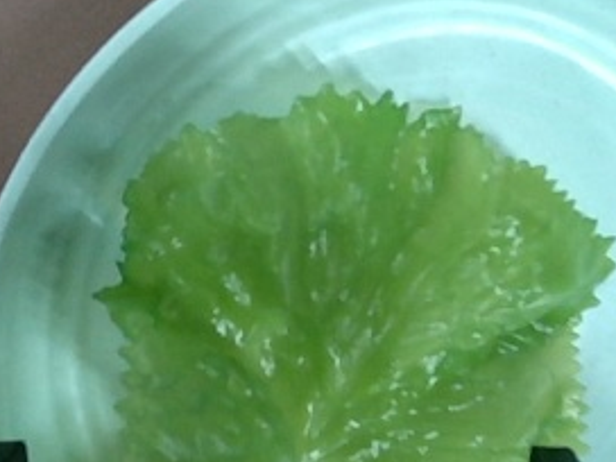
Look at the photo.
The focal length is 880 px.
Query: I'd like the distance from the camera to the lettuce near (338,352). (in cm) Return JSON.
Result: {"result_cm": 15.9}
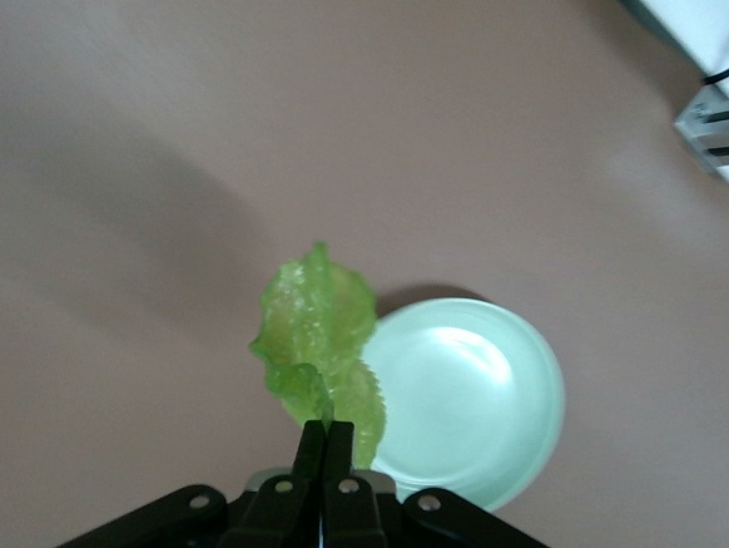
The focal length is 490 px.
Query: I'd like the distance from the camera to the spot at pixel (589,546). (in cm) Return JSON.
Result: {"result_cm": 47.3}
